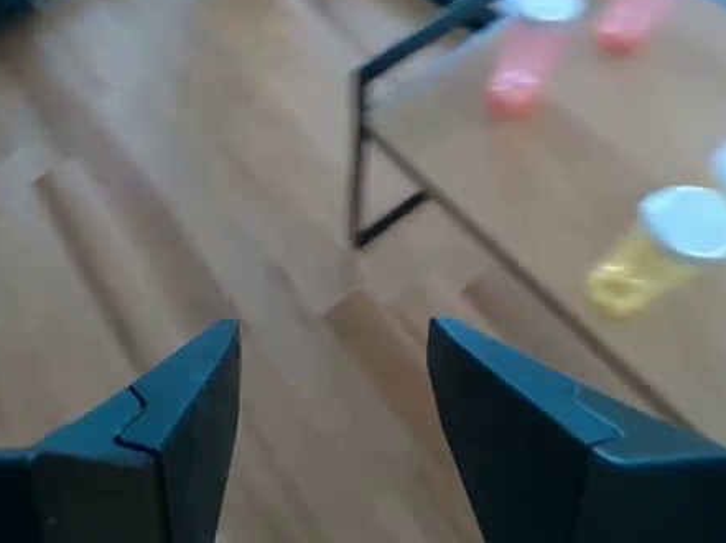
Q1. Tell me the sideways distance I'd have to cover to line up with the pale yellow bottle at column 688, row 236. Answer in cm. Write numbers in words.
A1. Right by twelve centimetres

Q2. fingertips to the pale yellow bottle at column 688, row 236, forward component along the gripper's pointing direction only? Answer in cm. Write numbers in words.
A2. Six centimetres

